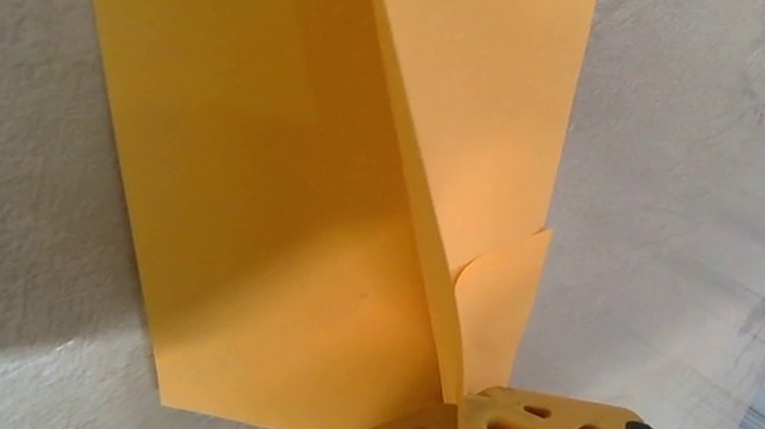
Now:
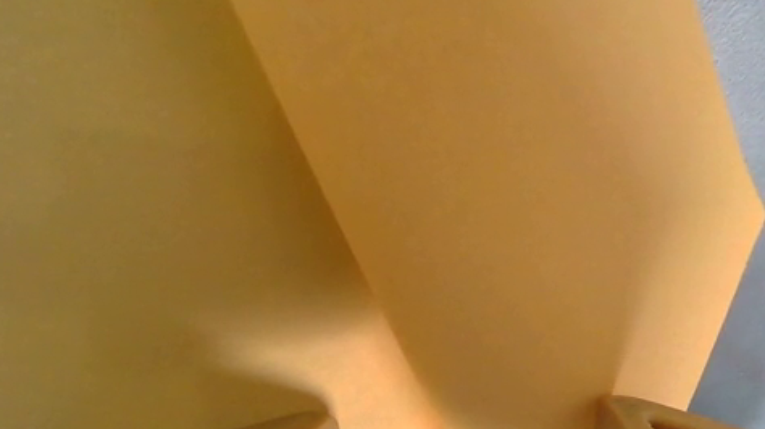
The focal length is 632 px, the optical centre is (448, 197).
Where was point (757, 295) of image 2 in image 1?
[600, 327]
